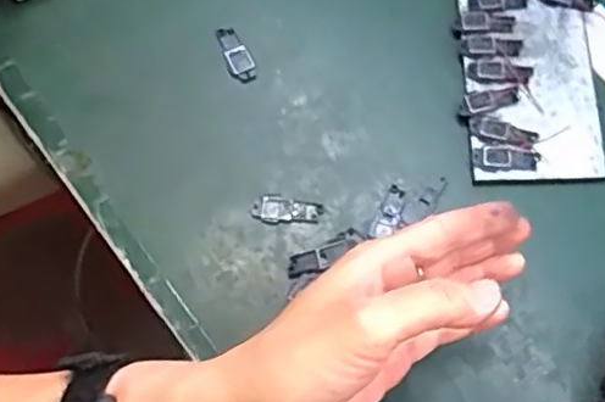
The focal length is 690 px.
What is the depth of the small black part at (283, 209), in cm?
39.9
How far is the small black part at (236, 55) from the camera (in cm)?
43.2
